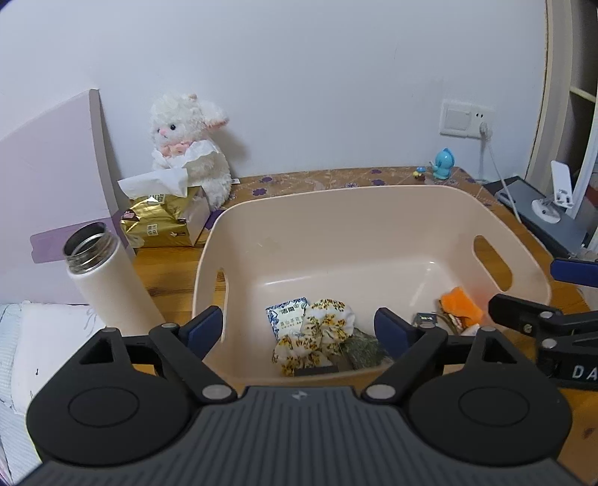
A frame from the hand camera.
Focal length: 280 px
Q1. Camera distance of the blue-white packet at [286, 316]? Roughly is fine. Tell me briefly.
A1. Depth: 272 millimeters.

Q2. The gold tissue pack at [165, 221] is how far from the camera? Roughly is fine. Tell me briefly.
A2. I'd say 390 millimeters.

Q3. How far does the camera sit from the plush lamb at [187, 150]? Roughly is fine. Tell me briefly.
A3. Estimated at 418 millimeters.

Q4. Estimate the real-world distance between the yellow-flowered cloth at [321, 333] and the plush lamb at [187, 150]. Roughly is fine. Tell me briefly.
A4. The distance is about 362 millimeters.

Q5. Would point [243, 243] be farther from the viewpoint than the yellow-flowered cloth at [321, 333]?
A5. Yep

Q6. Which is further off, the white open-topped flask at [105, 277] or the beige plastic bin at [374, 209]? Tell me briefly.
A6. Looks like the beige plastic bin.

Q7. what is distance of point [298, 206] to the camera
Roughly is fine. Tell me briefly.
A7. Point [298, 206] sits about 290 millimeters away.

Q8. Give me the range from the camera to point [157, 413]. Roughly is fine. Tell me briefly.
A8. The depth is 47 millimeters.

